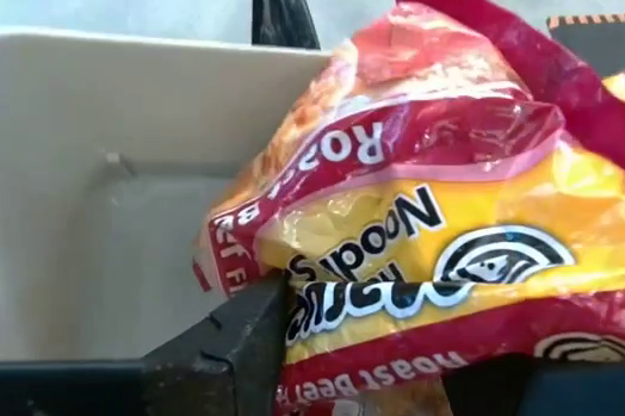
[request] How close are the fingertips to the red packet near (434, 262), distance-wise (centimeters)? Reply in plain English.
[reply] From the end effector fingertips to the red packet near (434, 262) it is 4.1 cm.
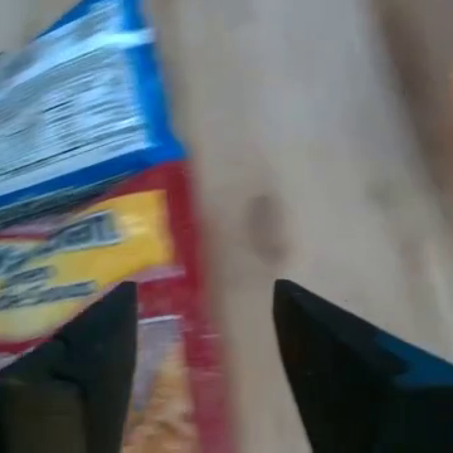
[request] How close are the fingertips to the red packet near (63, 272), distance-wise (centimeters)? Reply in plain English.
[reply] From the end effector fingertips to the red packet near (63, 272) it is 8.5 cm.
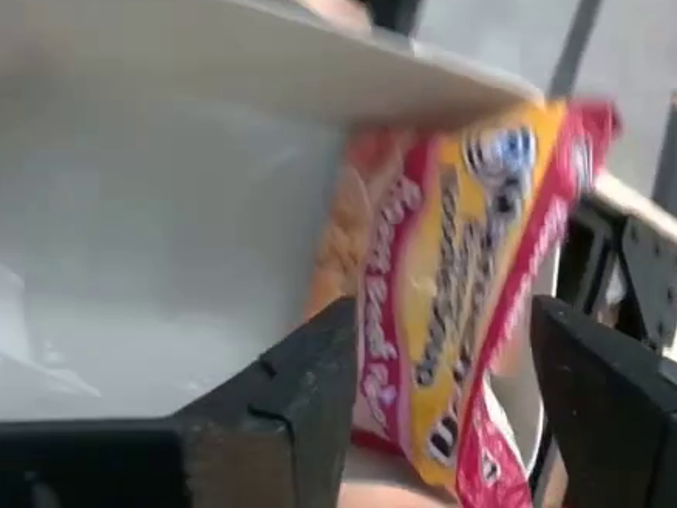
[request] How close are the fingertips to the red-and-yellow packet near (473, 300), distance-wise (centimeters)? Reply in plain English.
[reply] From the end effector fingertips to the red-and-yellow packet near (473, 300) it is 4.0 cm.
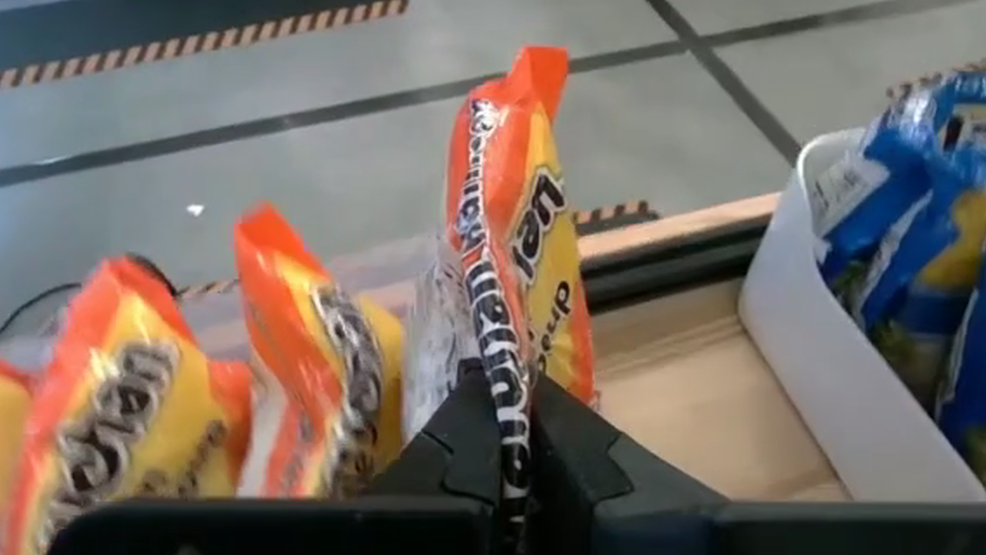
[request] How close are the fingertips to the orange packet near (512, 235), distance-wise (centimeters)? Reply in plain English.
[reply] From the end effector fingertips to the orange packet near (512, 235) it is 3.0 cm.
